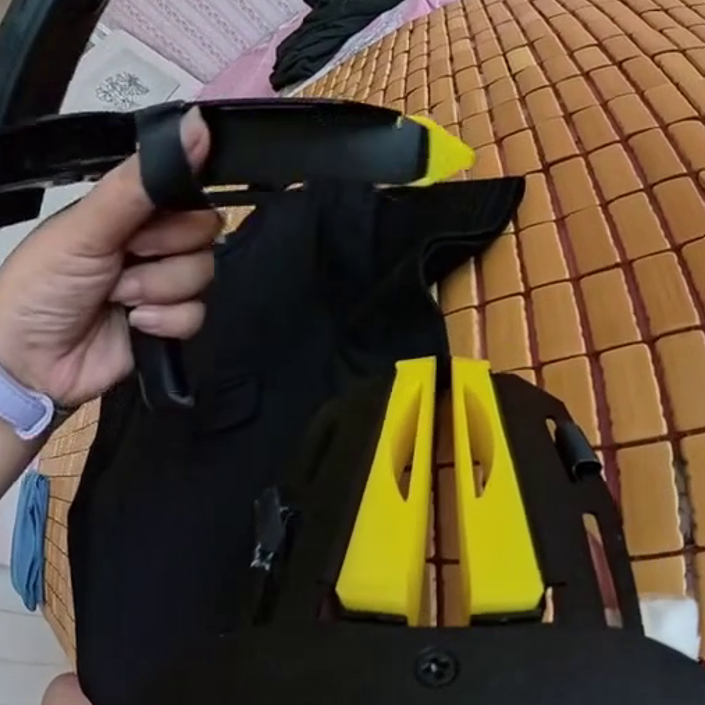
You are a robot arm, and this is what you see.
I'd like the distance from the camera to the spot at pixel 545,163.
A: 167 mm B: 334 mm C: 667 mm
A

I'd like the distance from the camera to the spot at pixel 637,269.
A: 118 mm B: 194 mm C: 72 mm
A

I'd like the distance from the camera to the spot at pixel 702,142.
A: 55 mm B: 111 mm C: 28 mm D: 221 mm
B

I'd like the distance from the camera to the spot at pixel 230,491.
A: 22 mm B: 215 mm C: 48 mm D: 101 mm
B

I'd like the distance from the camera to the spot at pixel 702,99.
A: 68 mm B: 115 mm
B

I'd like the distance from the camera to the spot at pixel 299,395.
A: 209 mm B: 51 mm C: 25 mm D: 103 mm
A

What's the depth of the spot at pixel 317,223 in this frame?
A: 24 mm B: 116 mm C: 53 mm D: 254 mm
D

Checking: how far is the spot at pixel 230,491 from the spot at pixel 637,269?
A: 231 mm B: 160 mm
A

